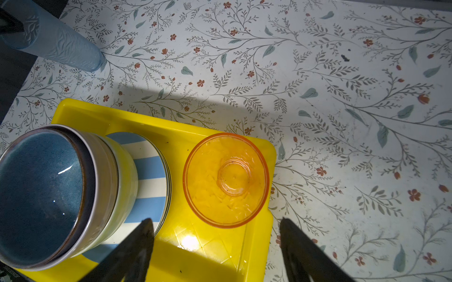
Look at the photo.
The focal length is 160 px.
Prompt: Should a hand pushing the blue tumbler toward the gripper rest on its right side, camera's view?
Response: no

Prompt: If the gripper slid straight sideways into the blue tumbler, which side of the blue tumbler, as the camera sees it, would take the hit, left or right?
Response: right

